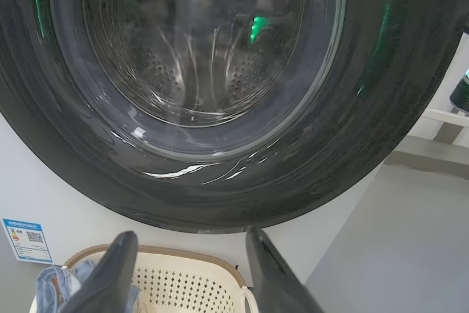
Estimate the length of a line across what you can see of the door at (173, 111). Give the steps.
Actual size ≈ 46.5 cm
Opposite edges: (0, 111), (423, 111)
Size in the image = 423 - 0 = 423 px
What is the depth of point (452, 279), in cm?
68.8
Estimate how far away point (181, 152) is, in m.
0.389
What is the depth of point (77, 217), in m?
0.453
